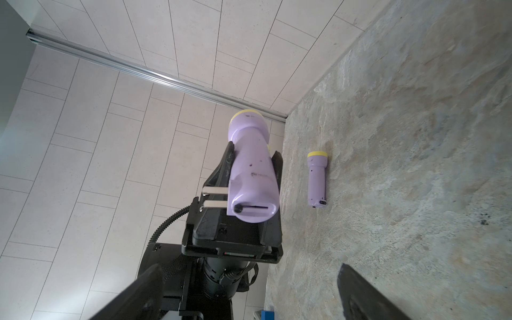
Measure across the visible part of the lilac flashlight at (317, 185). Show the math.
Actual size ≈ 12.4 cm
Endpoints: (317, 151), (317, 207)
Size in pixels = 207 − 151 = 56 px
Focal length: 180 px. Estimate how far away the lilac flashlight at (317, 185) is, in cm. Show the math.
Distance = focal length × actual size ÷ size in pixels = 180 × 12.4 ÷ 56 = 39.9 cm
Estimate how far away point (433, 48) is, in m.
0.264
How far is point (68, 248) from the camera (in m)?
0.563
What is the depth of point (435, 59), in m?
0.258
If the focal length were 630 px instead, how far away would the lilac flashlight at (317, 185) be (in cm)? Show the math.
Distance = focal length × actual size ÷ size in pixels = 630 × 12.4 ÷ 56 = 139.5 cm
